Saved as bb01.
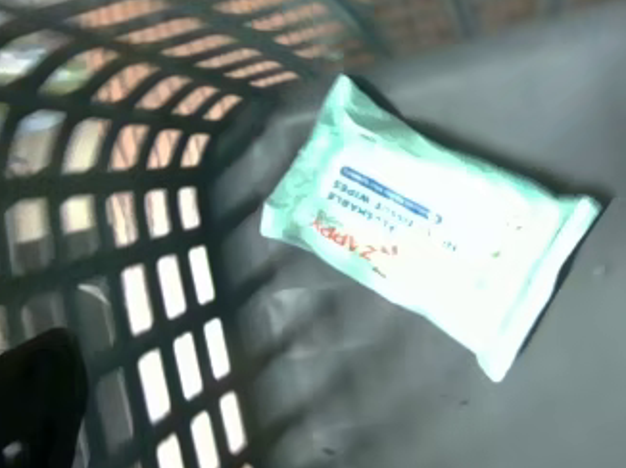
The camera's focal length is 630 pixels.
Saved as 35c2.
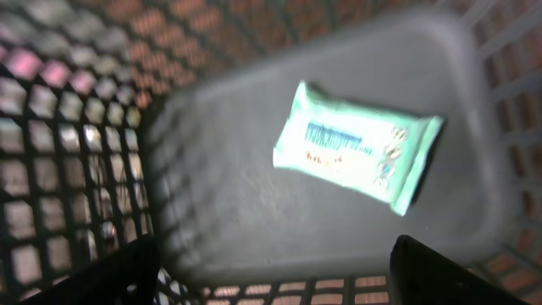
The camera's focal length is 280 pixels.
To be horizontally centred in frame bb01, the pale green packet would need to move left.
